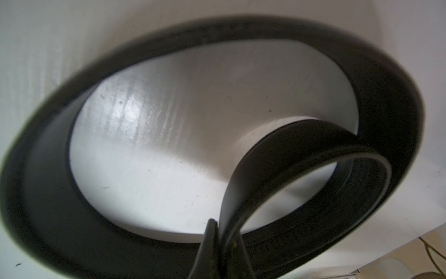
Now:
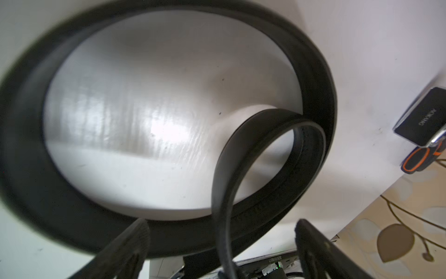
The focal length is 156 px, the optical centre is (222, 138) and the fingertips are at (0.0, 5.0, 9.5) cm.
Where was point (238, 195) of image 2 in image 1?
[247, 225]
